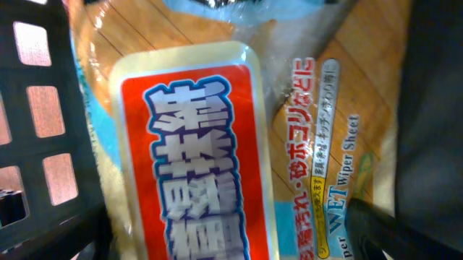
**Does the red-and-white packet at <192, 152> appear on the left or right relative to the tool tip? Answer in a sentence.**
The lateral correction needed for the red-and-white packet at <192, 152> is to the left.

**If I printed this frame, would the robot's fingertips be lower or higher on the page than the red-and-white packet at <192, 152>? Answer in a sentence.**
The robot's fingertips are lower in the frame.

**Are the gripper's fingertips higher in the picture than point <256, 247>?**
Yes.

